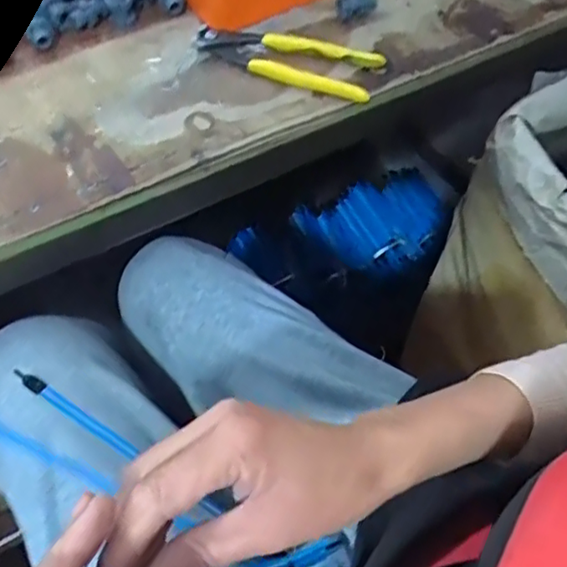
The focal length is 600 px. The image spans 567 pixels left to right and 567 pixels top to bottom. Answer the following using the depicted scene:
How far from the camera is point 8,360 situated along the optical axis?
44.3cm

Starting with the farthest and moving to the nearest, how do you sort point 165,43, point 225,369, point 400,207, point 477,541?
1. point 400,207
2. point 165,43
3. point 225,369
4. point 477,541

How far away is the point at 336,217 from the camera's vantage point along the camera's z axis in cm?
119.5

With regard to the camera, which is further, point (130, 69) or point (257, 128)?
point (130, 69)

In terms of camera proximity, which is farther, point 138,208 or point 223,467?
point 138,208

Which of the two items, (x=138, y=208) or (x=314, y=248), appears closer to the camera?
(x=138, y=208)

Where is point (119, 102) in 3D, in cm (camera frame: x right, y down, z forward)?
(-13.8, -15.2, 50.0)

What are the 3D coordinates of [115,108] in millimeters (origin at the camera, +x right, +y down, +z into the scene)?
(-139, -145, 496)

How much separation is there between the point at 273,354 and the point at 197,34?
29.3cm

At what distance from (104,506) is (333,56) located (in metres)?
0.41

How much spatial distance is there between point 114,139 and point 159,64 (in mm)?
95

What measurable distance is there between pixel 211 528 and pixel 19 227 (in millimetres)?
275

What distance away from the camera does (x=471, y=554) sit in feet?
1.26

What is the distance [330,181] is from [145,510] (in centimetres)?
98.8

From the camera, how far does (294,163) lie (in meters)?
0.56

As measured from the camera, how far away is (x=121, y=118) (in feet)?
1.61

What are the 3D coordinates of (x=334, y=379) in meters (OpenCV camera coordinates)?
(0.040, 0.075, 0.468)

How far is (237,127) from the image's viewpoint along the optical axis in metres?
0.47

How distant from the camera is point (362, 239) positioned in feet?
3.87

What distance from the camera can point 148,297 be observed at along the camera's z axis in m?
0.50

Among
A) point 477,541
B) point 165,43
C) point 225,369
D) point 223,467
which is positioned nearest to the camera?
point 223,467

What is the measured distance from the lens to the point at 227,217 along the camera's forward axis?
3.812ft

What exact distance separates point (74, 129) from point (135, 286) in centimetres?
13.7
